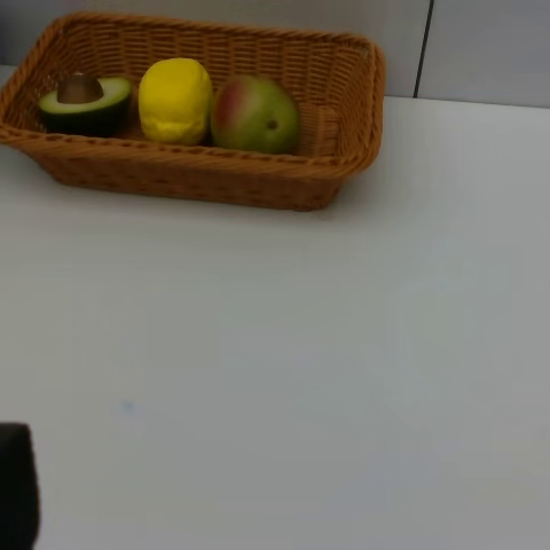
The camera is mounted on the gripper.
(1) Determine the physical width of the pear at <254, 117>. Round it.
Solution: It's about 0.06 m across.
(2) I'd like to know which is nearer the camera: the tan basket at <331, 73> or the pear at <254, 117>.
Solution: The pear is nearer the lens.
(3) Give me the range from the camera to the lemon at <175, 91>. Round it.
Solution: It's roughly 0.51 m from the lens.
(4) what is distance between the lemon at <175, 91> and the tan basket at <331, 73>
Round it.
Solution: About 0.16 m.
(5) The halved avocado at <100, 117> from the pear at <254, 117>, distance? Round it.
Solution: I'd say 0.13 m.
